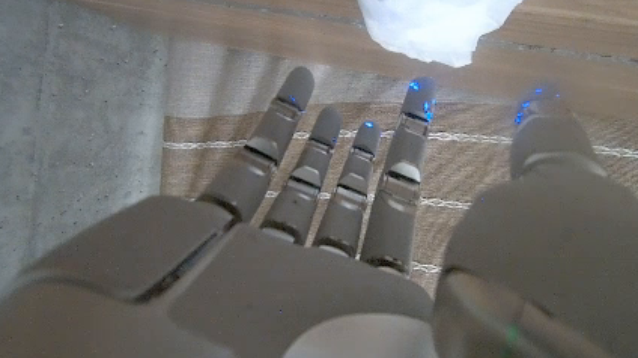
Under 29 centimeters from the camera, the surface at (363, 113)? no
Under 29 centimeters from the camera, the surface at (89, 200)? no
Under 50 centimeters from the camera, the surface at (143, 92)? no
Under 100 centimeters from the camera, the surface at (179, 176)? yes
